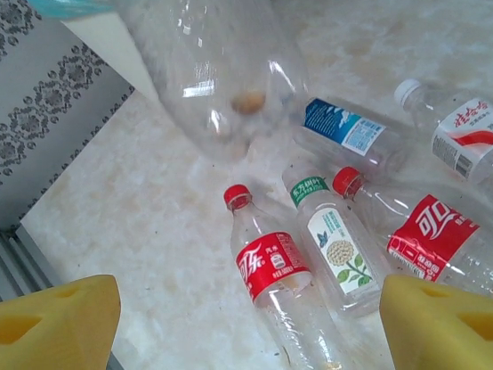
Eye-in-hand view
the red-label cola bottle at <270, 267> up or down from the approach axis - down
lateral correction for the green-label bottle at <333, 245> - right
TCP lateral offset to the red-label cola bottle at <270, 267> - right: 2.0 cm
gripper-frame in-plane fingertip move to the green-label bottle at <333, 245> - right: 7.5 cm, down: 12.9 cm
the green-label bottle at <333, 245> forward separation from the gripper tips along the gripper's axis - 17.5 cm
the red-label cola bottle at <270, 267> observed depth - 31.7 cm
